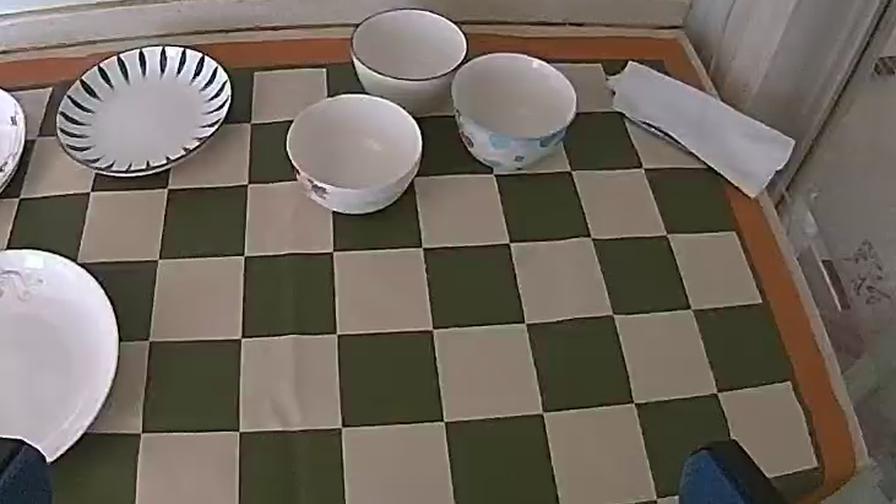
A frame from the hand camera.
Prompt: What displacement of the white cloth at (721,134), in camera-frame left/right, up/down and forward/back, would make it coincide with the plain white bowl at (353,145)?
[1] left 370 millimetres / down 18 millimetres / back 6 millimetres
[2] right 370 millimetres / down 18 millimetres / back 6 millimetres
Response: 1

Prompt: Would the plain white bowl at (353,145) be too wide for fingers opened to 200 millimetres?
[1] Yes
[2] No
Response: 2

